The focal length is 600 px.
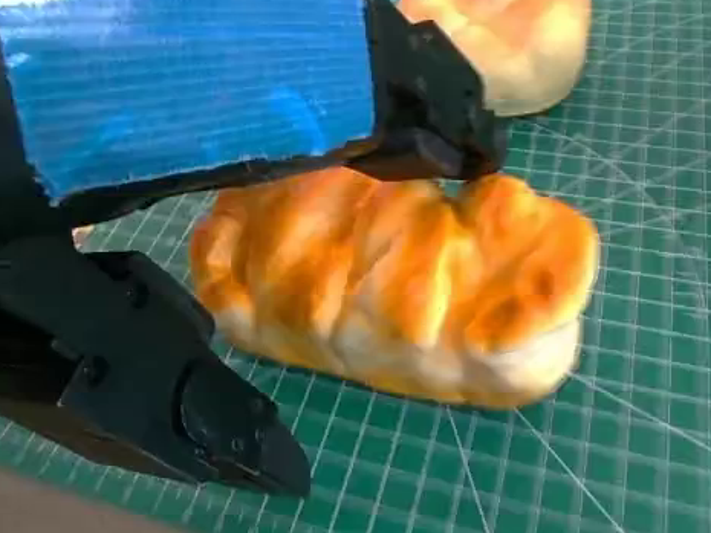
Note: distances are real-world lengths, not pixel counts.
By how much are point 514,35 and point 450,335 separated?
11.9 cm

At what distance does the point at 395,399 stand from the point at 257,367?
4.2 centimetres

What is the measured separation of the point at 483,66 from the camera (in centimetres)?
20.0

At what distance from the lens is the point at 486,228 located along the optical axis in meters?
0.14

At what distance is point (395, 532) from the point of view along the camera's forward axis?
5.71 inches

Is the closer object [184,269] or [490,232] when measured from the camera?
[490,232]

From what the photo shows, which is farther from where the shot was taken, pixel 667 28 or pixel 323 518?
pixel 667 28

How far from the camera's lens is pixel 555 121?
217 mm

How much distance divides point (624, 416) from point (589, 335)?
2.4 cm

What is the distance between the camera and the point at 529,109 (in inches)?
8.48

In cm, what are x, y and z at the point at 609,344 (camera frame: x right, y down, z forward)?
(7.0, 2.1, 16.3)

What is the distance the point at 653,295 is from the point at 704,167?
0.185ft

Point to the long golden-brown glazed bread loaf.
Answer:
(401, 280)

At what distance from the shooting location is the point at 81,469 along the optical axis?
0.17 metres

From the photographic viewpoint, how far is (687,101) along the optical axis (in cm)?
21.3

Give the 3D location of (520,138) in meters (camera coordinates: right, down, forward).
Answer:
(0.060, -0.047, 0.216)

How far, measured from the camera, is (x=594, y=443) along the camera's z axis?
0.15 meters
